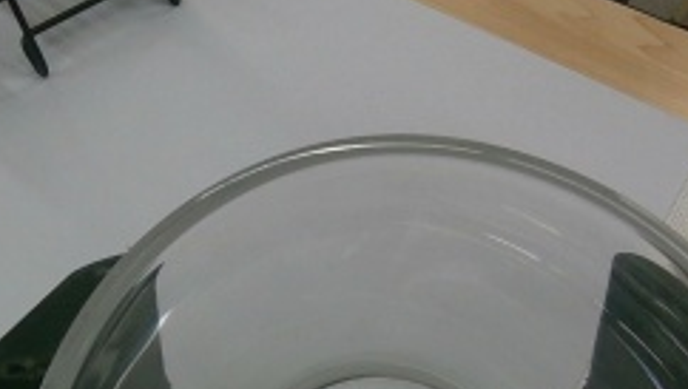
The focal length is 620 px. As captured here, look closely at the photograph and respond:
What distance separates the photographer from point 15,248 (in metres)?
0.181

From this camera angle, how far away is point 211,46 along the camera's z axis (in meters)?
0.242

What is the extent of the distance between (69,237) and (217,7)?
120mm

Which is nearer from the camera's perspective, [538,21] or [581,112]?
[581,112]

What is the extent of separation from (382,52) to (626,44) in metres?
0.120

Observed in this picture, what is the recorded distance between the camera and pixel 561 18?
0.973 ft

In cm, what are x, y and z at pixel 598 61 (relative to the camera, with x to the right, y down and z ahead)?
(11.1, -5.8, 27.8)

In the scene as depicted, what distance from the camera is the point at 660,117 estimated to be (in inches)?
8.91

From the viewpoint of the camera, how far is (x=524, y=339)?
0.124 meters

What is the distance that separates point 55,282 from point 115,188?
0.120 feet

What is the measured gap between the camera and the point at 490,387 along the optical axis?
121mm

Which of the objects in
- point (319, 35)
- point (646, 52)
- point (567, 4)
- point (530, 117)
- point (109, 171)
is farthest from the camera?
point (567, 4)

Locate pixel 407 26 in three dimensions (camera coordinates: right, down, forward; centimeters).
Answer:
(2.5, -6.6, 25.4)

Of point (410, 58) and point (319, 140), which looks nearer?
point (319, 140)

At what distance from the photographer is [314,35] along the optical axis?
0.814 ft

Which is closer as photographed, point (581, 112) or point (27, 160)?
point (27, 160)

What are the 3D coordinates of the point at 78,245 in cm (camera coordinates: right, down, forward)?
(-8.0, 1.5, 18.3)

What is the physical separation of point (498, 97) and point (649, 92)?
0.081 meters

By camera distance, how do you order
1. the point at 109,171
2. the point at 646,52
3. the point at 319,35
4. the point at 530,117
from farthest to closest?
the point at 646,52
the point at 319,35
the point at 530,117
the point at 109,171

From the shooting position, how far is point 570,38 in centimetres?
28.7

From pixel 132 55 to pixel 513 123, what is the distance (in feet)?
0.470

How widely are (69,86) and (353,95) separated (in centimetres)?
10.3

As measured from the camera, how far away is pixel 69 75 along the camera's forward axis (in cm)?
22.9
